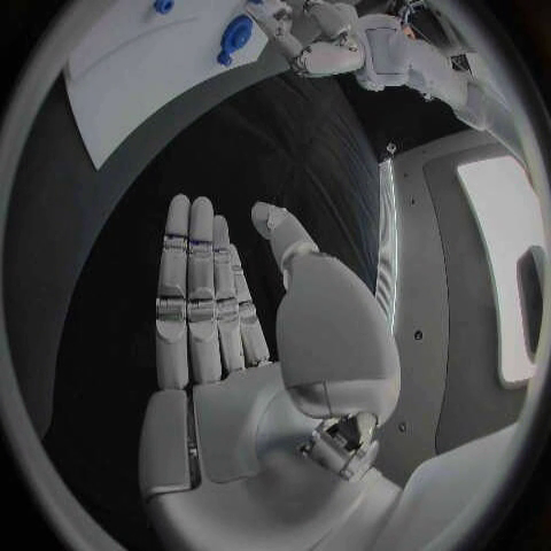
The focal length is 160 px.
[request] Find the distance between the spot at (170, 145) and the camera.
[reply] 0.241 m.
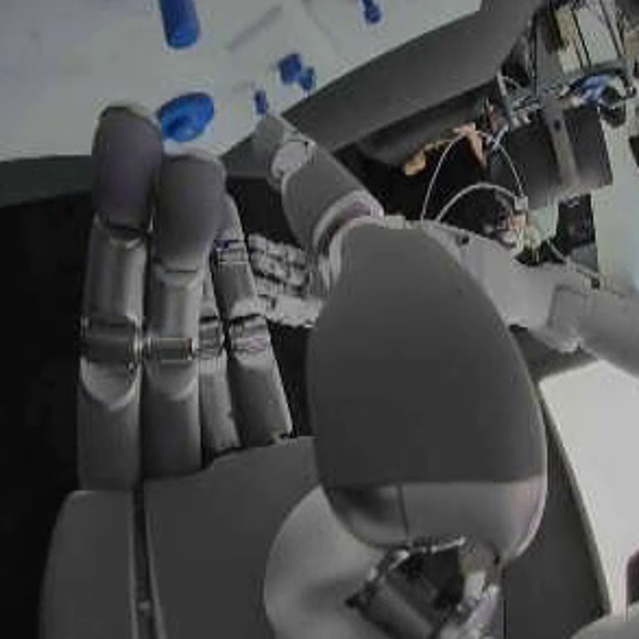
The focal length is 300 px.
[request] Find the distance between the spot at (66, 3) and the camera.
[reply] 0.073 m.
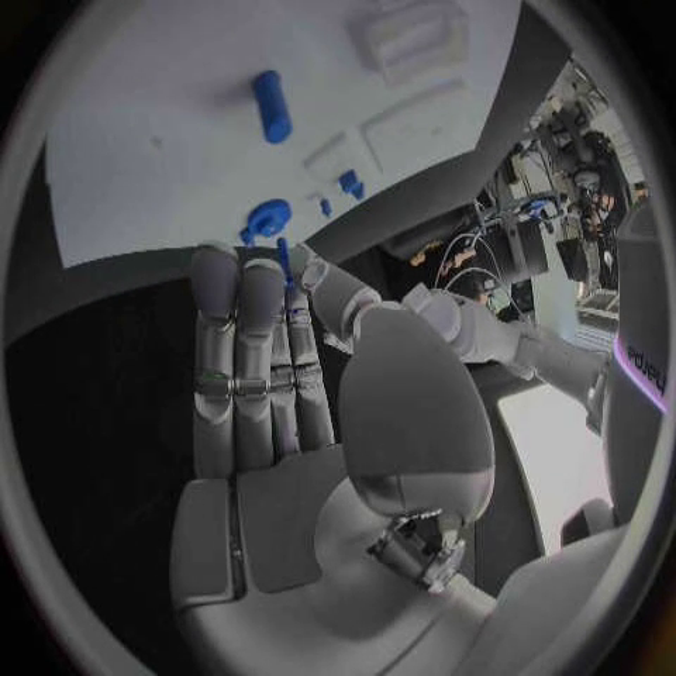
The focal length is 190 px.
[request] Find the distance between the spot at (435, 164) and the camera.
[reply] 0.248 m.
